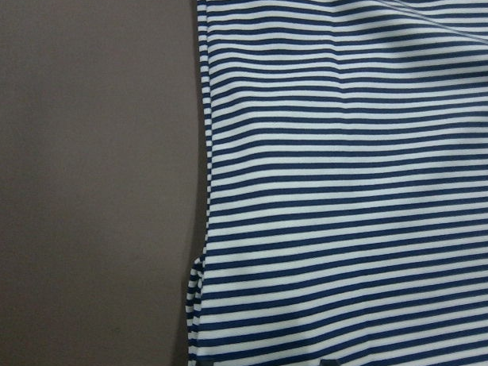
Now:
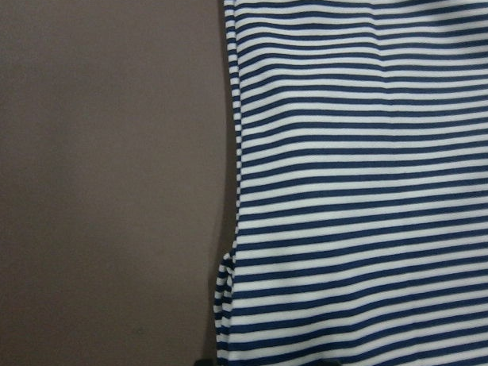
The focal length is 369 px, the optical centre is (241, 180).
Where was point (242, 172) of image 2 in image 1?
[212, 184]
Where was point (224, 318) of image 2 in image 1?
[195, 317]
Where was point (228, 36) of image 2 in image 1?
[201, 58]
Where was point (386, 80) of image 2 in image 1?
[344, 101]
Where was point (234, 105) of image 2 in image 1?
[206, 122]
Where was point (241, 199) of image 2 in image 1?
[211, 209]
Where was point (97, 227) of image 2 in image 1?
[78, 234]
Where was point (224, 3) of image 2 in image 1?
[199, 29]
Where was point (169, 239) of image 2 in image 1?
[145, 245]
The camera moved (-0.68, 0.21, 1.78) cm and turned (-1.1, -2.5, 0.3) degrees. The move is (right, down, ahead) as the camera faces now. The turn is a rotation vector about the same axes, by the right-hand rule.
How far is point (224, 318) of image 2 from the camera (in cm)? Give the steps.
In image 1: (195, 317)
Lens distortion: small
Corrected for the turn = (195, 317) rotated by (1.1, 2.5, -0.3) degrees = (212, 309)
Parallax in x = 212 − 224 = -12 px
Pixels from centre = 212 − 241 = -29 px
Depth = (focal length × move right − pixels from centre × move ahead) / parallax = (369 × (-0.68) − (-29) × 1.78) / (-12) = (-250.92 − (-51.62)) / (-12) = -199.3 / (-12) = 16.6 cm
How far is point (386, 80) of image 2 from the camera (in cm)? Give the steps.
In image 1: (344, 101)
Lens distortion: small
Corrected for the turn = (344, 101) rotated by (1.1, 2.5, -0.3) degrees = (362, 92)
Parallax in x = 362 − 386 = -24 px
Pixels from centre = 362 − 241 = 121 px
Depth = (focal length × move right − pixels from centre × move ahead) / parallax = (369 × (-0.68) − 121 × 1.78) / (-24) = (-250.92 − 215.38) / (-24) = -466.3 / (-24) = 19.4 cm
